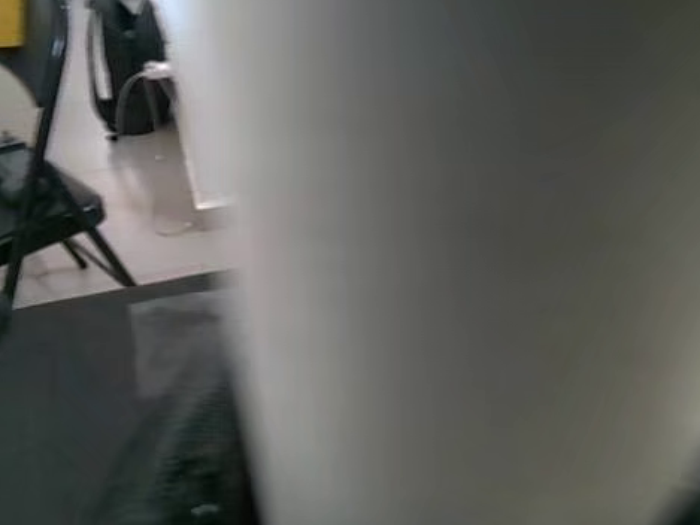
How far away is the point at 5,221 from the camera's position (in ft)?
2.870

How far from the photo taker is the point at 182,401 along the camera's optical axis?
0.222ft

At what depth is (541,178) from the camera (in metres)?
0.046

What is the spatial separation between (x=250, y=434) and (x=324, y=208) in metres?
0.029

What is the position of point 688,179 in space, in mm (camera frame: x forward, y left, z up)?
(46, -26, 6)

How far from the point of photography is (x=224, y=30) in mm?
48

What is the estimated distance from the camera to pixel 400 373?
0.183 ft

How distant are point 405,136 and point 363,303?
1.5 centimetres

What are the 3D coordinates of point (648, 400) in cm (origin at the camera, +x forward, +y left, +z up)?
(5.6, -2.8, -1.3)

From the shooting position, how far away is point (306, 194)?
0.166ft

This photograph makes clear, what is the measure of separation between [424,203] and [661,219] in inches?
0.73

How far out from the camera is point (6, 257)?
87.2 centimetres

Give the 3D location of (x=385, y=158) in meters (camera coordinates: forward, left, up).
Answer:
(0.047, -0.003, 0.008)

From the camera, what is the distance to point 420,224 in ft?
0.158

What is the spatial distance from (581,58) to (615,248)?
1.5 cm

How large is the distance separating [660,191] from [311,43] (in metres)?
0.029

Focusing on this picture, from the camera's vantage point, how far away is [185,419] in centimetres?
6.5
